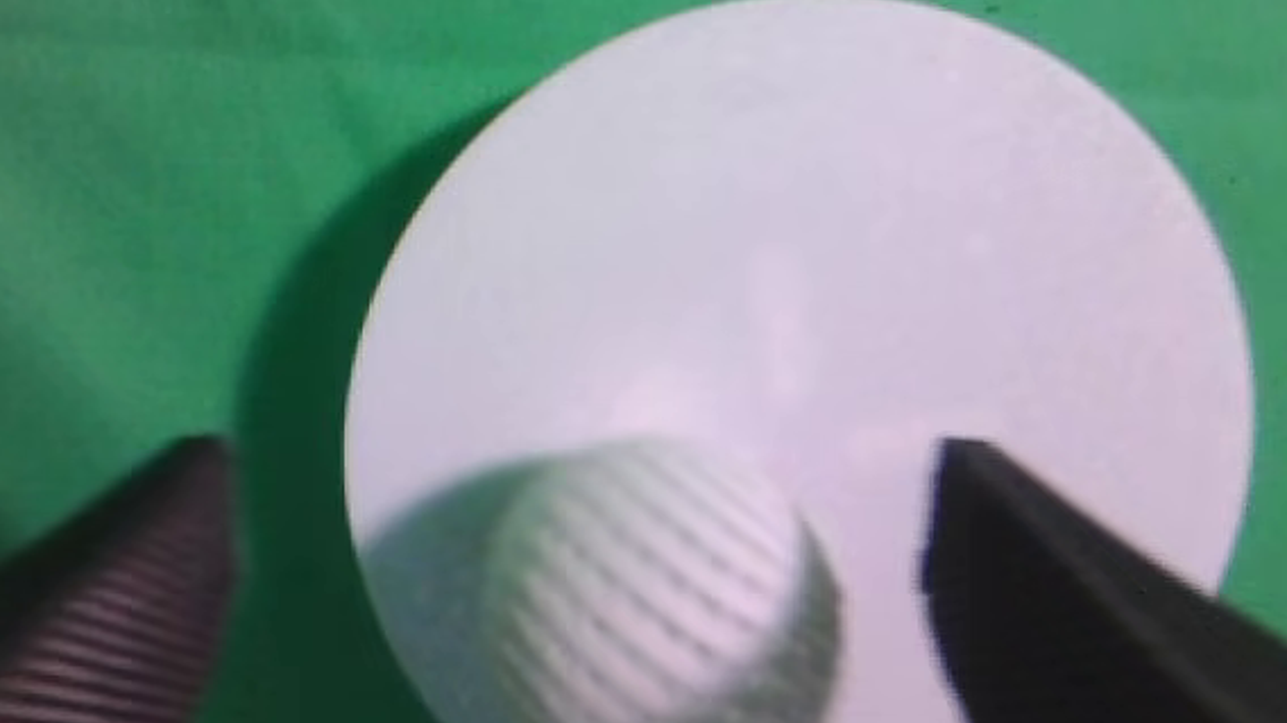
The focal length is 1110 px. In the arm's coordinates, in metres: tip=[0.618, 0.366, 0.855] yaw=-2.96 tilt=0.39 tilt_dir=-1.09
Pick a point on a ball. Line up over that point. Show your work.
Ball: at (662, 619)
Where the gripper would land: (587, 523)
Gap right in the image ≈ 0.008 m
Gap up in the image ≈ -0.004 m
Image right, in the arm's axes = (cos(yaw), sin(yaw)) = (cos(-2.96), sin(-2.96)) = (-0.984, -0.181)
Image up, in the arm's axes = (-sin(yaw), cos(yaw)) = (0.181, -0.984)
Move = gap right × image right + gap up × image up = 0.008 × (-0.984, -0.181) + (-0.004) × (0.181, -0.984) = (-0.009, 0.002) m
New position = tip + move = (0.618, 0.366) + (-0.009, 0.002) = (0.609, 0.368) m
Distance to move = √((-0.009)² + 0.002²) = 0.009 m
Lined up to begin with (within 0.02 m)? 0.009 < 0.02, so yes
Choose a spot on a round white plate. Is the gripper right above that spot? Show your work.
Round white plate: at (907, 245)
Where the gripper would land: (587, 523)
Gap right in the image ≈ 0.039 m
Gap up in the image ≈ 0.030 m
Image right, in the arm's axes = (cos(yaw), sin(yaw)) = (cos(-2.96), sin(-2.96)) = (-0.984, -0.181)
Image up, in the arm's axes = (-sin(yaw), cos(yaw)) = (0.181, -0.984)
Move = gap right × image right + gap up × image up = 0.039 × (-0.984, -0.181) + 0.030 × (0.181, -0.984) = (-0.033, -0.037) m
New position = tip + move = (0.618, 0.366) + (-0.033, -0.037) = (0.585, 0.329) m
Distance to move = √((-0.033)² + (-0.037)²) = 0.050 m
Lined up (within 0.02 m)? 0.050 ≥ 0.02, so no
